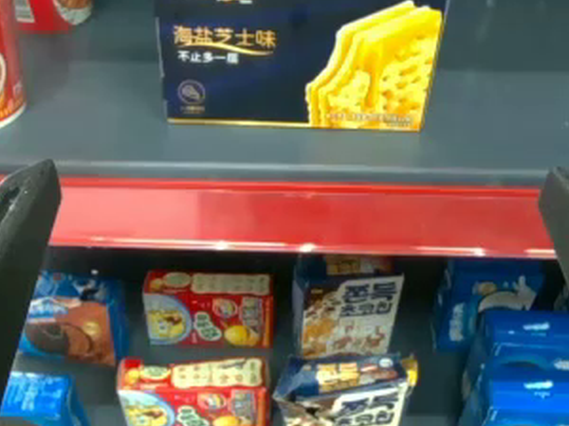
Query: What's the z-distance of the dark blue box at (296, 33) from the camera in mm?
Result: roughly 348 millimeters
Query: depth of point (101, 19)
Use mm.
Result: roughly 491 millimeters
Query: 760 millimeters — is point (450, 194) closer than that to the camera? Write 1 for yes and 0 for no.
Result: 1
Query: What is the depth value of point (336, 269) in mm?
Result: roughly 618 millimeters
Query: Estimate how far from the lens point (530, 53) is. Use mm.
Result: roughly 478 millimeters
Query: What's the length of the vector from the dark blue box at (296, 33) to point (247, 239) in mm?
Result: roughly 117 millimeters
